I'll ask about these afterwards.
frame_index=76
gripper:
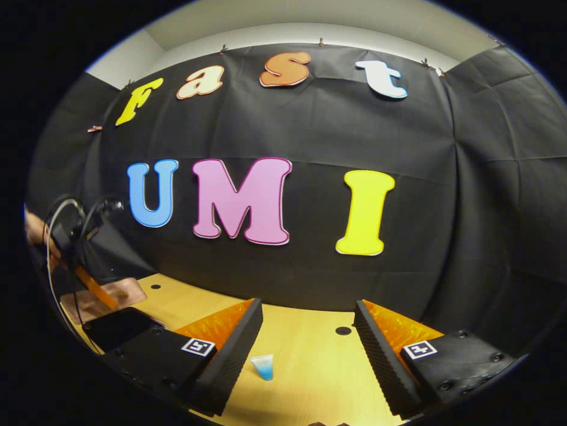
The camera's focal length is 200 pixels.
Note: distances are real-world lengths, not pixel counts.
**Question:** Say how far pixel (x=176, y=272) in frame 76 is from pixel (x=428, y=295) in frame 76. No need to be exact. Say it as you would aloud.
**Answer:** one hundred fourteen centimetres

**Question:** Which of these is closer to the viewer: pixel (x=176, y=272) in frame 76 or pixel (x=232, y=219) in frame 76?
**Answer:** pixel (x=232, y=219) in frame 76

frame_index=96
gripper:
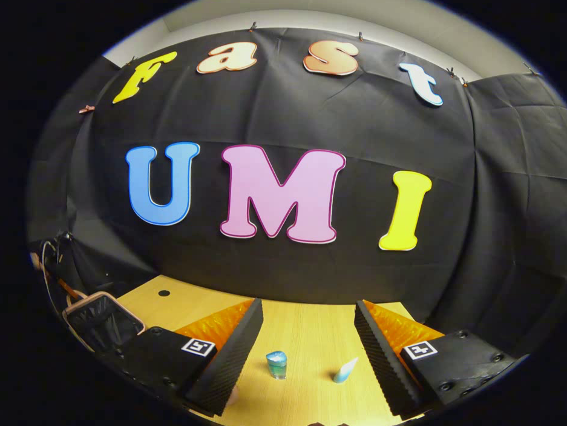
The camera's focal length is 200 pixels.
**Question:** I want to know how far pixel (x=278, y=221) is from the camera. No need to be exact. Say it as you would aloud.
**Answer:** sixty centimetres

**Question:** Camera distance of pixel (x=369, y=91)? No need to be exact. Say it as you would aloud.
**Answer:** fifty centimetres

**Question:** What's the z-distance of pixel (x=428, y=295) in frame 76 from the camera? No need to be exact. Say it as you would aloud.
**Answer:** fifty-seven centimetres

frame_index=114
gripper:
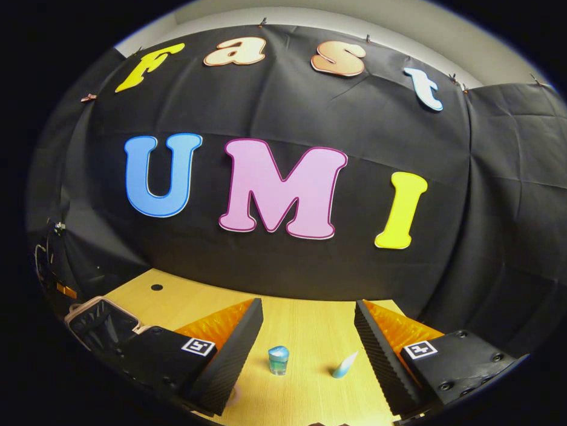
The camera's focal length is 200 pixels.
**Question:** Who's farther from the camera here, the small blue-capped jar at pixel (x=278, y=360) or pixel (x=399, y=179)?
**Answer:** pixel (x=399, y=179)

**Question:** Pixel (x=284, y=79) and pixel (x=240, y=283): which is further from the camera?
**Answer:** pixel (x=240, y=283)

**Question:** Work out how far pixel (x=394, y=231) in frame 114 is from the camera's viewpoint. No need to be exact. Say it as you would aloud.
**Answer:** sixty centimetres

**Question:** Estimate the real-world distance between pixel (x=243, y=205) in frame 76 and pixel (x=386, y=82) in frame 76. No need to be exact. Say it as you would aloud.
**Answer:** seventy-eight centimetres

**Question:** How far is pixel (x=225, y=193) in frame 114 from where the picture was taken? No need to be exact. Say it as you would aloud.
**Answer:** fifty-nine centimetres

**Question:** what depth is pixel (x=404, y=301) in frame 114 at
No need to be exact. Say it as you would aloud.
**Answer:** sixty-eight centimetres

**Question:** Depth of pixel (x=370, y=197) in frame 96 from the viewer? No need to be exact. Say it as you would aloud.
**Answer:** fifty-six centimetres

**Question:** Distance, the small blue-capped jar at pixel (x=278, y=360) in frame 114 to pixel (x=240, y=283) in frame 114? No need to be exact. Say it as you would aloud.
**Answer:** forty-four centimetres

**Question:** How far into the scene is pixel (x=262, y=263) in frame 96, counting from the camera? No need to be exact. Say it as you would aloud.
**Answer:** sixty-five centimetres

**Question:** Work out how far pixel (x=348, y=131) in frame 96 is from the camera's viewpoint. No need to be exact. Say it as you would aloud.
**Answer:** fifty-four centimetres

